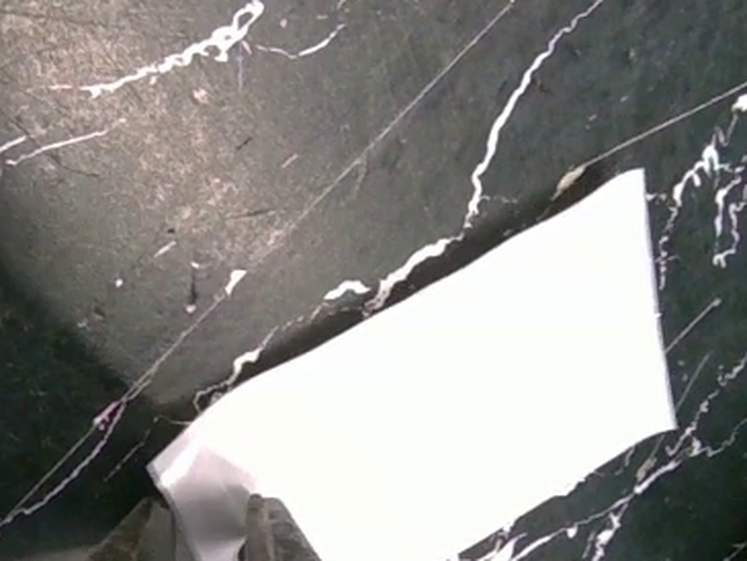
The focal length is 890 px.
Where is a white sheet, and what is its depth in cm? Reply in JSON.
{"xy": [451, 412], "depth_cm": 16.4}
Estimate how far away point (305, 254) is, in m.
0.142
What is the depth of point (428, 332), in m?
0.155
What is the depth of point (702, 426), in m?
0.194
